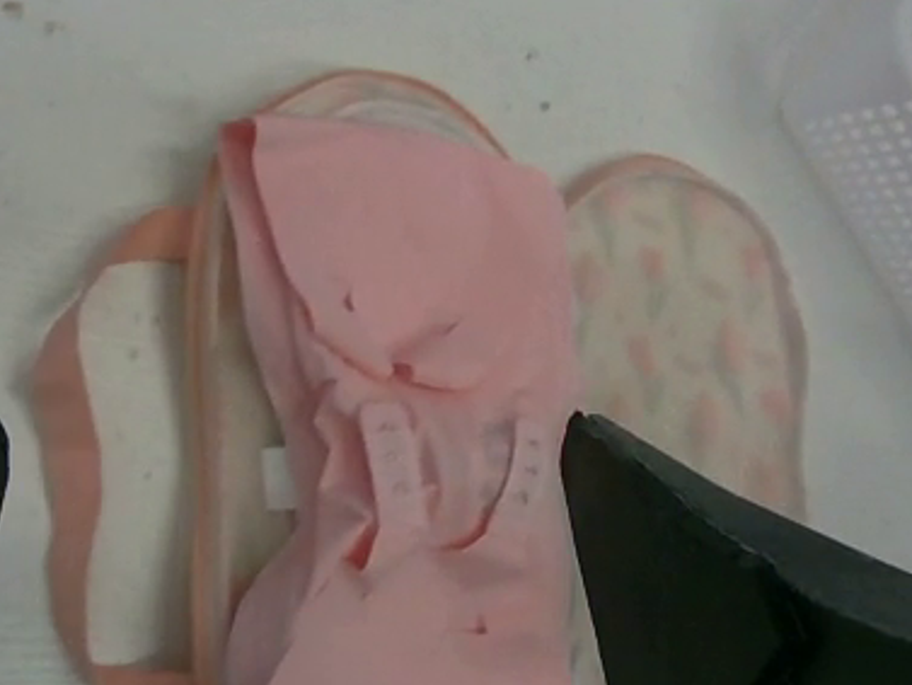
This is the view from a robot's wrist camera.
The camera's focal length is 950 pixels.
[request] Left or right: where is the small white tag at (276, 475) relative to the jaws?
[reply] Left.
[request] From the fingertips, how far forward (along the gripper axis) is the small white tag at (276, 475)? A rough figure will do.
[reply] Around 0.10m.
